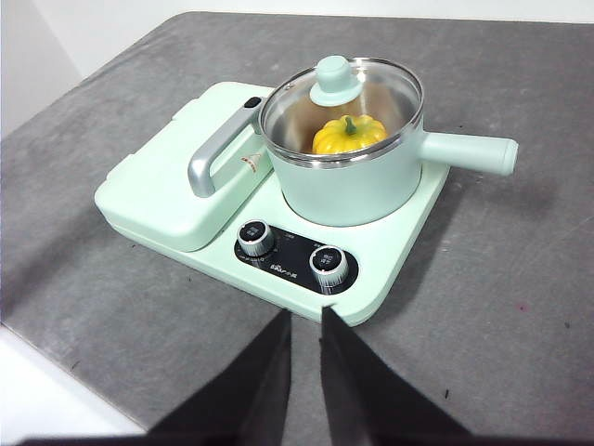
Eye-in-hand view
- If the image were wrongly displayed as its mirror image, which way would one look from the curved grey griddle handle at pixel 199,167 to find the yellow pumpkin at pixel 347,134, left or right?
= left
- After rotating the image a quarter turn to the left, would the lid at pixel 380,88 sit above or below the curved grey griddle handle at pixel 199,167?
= above
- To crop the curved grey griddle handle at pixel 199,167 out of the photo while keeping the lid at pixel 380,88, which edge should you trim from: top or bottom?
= bottom
